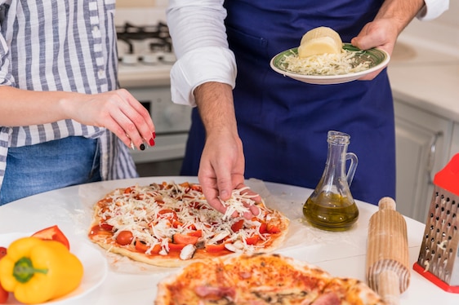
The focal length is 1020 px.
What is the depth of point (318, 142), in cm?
190.7
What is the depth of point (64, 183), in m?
1.80
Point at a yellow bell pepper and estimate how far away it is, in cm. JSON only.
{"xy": [39, 270], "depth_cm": 128.8}
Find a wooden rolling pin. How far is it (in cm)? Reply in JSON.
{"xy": [388, 253], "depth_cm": 142.6}
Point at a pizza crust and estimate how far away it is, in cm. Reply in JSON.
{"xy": [175, 203], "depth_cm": 165.5}
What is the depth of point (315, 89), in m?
1.89
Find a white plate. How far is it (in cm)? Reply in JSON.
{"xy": [359, 57], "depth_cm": 168.7}
